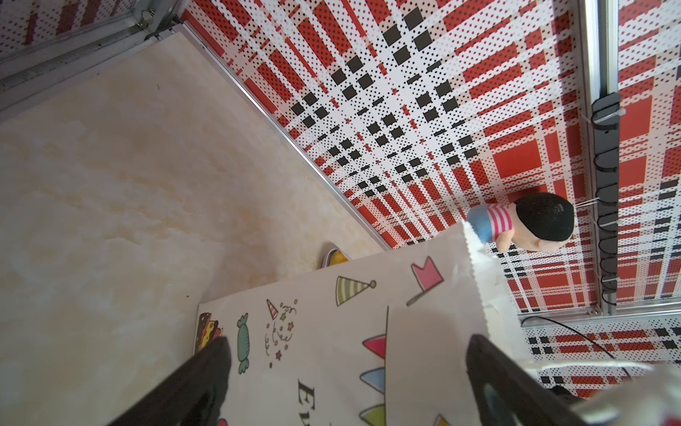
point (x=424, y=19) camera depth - 0.333 metres
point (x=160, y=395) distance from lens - 0.069 metres
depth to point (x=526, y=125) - 0.410 metres
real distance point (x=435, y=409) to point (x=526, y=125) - 0.472 metres
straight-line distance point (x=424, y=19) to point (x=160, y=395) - 0.432 metres
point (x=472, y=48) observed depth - 0.346 metres
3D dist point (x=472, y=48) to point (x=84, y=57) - 0.488 metres
